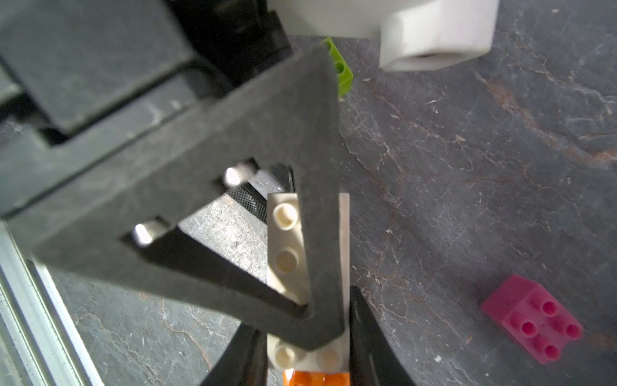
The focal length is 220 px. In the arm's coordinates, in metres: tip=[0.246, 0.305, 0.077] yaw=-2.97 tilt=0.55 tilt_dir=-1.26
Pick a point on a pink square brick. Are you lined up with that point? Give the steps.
Pink square brick: at (521, 306)
Spot straight below the gripper: (304, 310)
Gap right in the image: about 0.128 m
Gap up in the image: about -0.012 m
Image right, in the arm's axes = (cos(yaw), sin(yaw)) = (cos(-2.97), sin(-2.97)) = (-0.985, -0.171)
Image up, in the arm's axes = (-sin(yaw), cos(yaw)) = (0.171, -0.985)
Move = gap right * image right + gap up * image up = 0.128 * (-0.985, -0.171) + (-0.012) * (0.171, -0.985) = (-0.128, -0.010) m
New position = tip + move = (0.246, 0.305) + (-0.128, -0.010) = (0.118, 0.295) m
Length of the move = sqrt((-0.128)^2 + (-0.010)^2) = 0.128 m
Lined up (within 0.02 m)? 0.128 >= 0.02, so no
